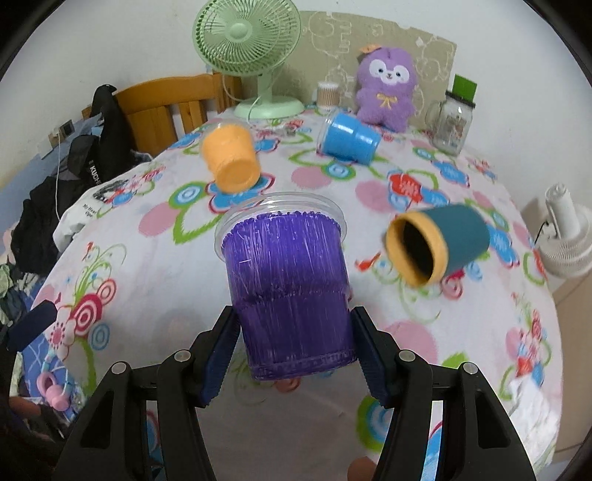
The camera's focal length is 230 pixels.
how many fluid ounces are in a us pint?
16 us fluid ounces
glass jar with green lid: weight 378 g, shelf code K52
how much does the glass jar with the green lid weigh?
the glass jar with the green lid weighs 378 g.
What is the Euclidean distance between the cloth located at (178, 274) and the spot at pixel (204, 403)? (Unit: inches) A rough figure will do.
6 in
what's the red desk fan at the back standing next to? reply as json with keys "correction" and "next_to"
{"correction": "the fan at the back is light green, not red", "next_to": "a wooden chair"}
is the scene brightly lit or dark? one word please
bright
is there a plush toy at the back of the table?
yes, there's a plush toy sitting near the back edge of the table.
